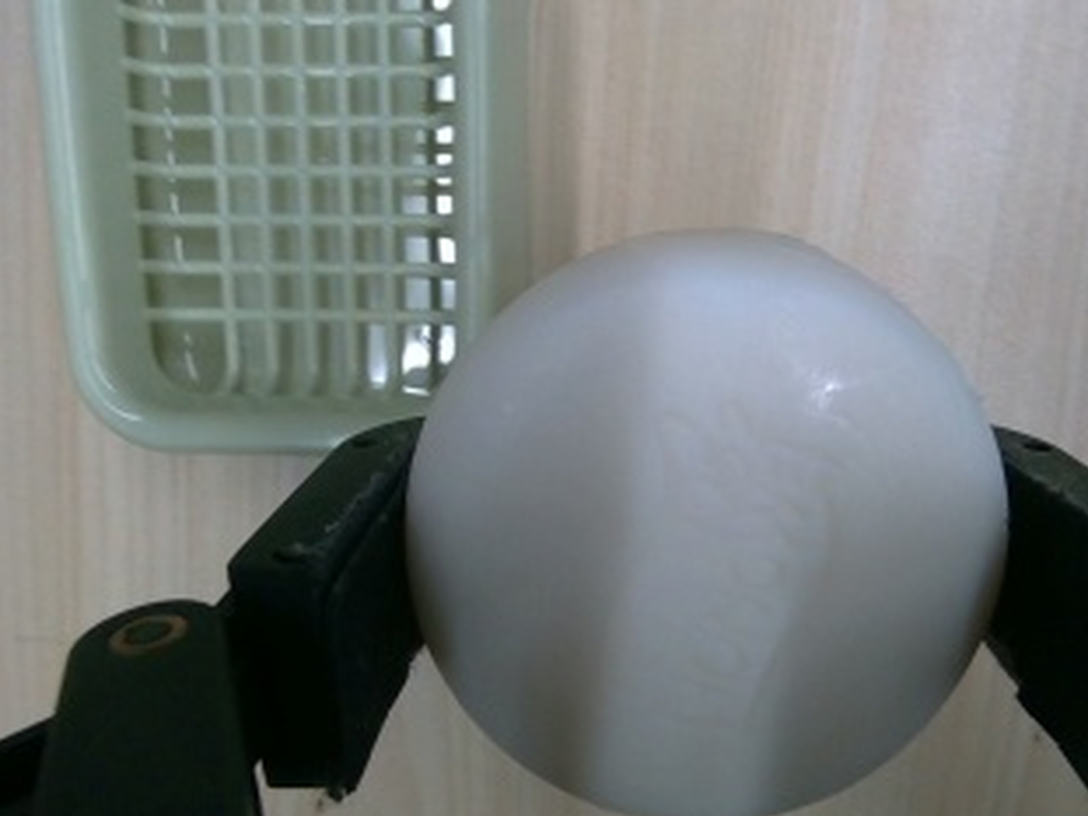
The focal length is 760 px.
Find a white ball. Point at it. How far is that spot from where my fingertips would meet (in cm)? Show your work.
Where the fingertips would meet: at (691, 464), depth ≈ 11.2 cm
White ball: at (708, 495), depth ≈ 7.3 cm
Forward = object depth - fingertip depth = 7.3 - 11.2 = -3.9 cm
Right of the fingertips ≈ -0.2 cm
Down from the fingertips ≈ 0.1 cm
Straight-line distance = √(forward² + right² + down²) = √((-3.9)² + (-0.2)² + 0.1²) = 3.9 cm
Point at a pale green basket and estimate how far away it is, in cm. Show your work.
Position in the image: (285, 138)
Edge pixels: (57, 225), (526, 225)
Size in pixels = 526 - 57 = 469 px
Physical size ≈ 9.0 cm
Distance from the camera = focal length × physical size / size in pixels = 760 × 9.0 / 469 = 14.6 cm
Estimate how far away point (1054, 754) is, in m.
0.19
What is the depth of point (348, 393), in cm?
16.1
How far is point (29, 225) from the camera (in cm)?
17.6
